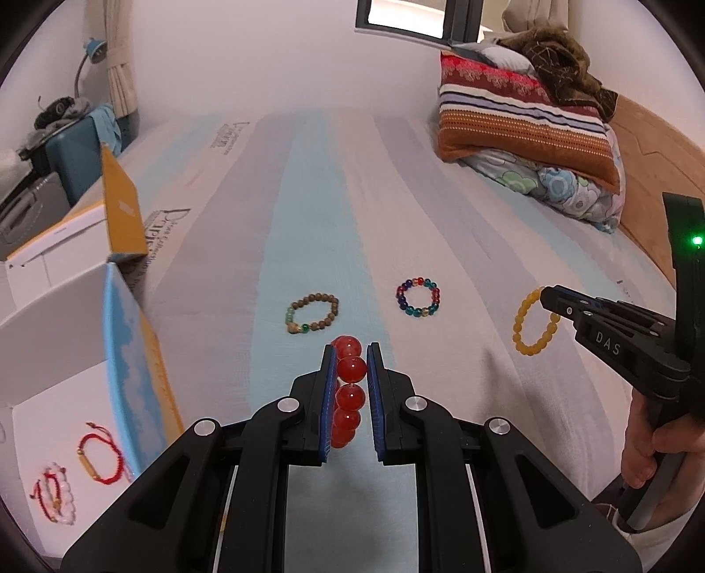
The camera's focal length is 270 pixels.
From the camera's point of view, is the bed at pixel (308, 185) more than 25 cm away? True or false? true
What is the distance between the camera and the point at (209, 185)? I'd estimate 52.9 cm.
Quick one: the point at (546, 336) or the point at (124, 370), which is farther out from the camera? The point at (546, 336) is further away.
ok so the point at (177, 232) and the point at (317, 355), which one is further away from the camera in this shot It would be the point at (177, 232).
For this photo, is the point at (411, 361) or the point at (391, 185) closer to the camera? The point at (411, 361), I think.
distance the point at (177, 232) and the point at (209, 185) 19.3 cm
What distance is there between the point at (124, 370) and the bed at pixel (308, 185)? Best guess: 50.2 cm.
